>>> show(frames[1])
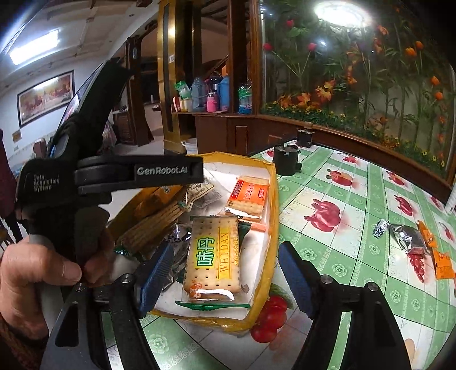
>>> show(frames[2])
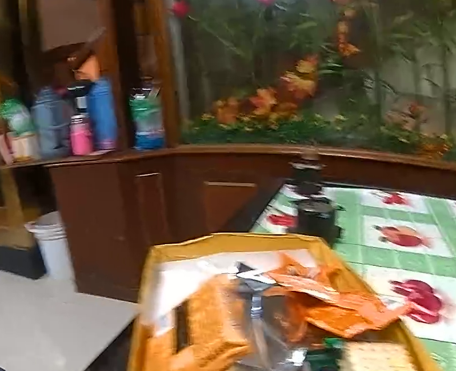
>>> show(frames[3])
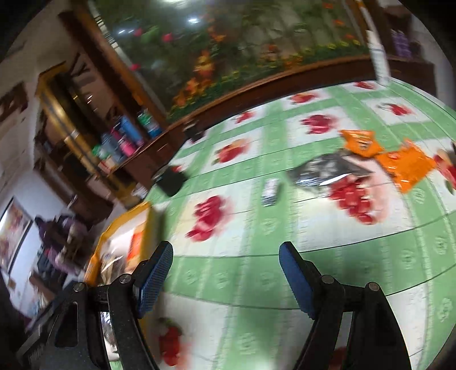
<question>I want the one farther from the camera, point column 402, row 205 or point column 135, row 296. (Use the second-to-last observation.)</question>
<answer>point column 135, row 296</answer>
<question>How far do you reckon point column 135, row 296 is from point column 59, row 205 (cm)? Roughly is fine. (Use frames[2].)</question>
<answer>60 cm</answer>
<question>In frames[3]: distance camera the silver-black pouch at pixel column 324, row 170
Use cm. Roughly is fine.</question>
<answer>18 cm</answer>
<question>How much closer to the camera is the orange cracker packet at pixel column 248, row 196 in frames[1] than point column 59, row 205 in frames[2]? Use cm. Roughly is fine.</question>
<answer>134 cm</answer>
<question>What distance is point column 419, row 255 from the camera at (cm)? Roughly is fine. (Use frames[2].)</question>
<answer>44 cm</answer>
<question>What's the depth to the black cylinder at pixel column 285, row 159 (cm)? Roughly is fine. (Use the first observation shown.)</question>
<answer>36 cm</answer>
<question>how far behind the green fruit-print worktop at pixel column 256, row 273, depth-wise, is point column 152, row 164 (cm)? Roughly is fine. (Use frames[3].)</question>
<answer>129 cm</answer>
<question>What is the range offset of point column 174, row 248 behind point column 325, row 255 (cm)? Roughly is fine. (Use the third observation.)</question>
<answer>12 cm</answer>
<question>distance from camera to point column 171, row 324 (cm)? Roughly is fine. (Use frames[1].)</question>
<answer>13 cm</answer>
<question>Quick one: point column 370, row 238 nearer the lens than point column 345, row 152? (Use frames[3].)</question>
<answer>yes</answer>
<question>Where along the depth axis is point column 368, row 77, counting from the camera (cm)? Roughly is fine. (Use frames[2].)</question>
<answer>133 cm</answer>
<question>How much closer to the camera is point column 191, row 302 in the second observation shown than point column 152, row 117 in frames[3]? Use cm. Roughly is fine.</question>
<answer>105 cm</answer>
